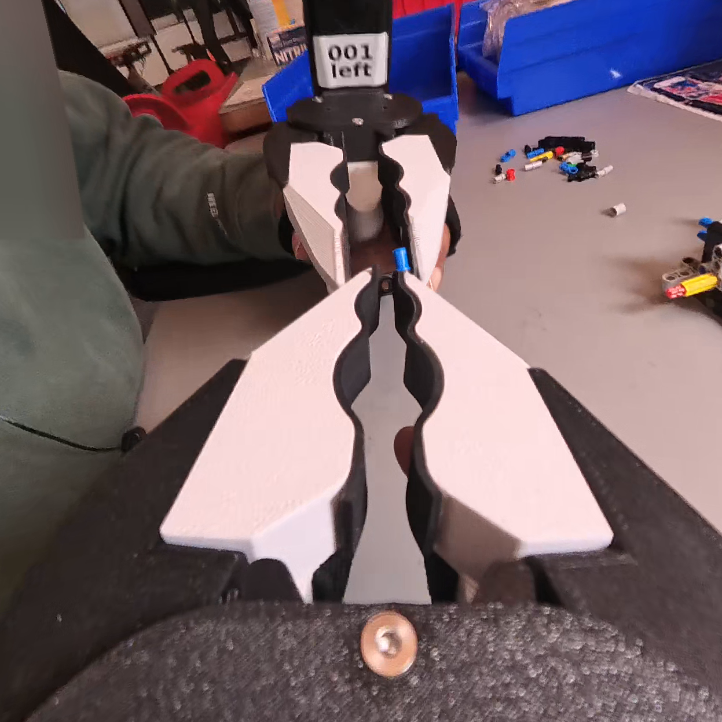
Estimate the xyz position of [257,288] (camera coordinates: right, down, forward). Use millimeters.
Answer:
(-84, -62, 383)

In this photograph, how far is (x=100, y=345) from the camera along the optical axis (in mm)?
299

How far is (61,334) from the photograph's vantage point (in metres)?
0.274

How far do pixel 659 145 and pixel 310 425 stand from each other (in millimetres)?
442

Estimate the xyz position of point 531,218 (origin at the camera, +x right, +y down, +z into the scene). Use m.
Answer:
(0.132, -0.112, 0.344)

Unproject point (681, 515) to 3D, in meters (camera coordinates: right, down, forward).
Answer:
(0.046, 0.022, 0.066)

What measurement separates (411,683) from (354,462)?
3.2 cm

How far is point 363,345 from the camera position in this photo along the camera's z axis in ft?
0.338

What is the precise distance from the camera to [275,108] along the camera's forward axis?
510mm

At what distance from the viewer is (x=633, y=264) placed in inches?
10.86

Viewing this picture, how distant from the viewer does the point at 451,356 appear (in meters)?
0.097

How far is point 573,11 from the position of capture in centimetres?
42.6

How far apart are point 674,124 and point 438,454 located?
47.8cm

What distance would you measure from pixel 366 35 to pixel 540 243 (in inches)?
6.99

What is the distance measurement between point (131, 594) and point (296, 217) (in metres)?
0.151

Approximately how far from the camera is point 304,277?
0.383 metres

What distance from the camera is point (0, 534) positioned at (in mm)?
211
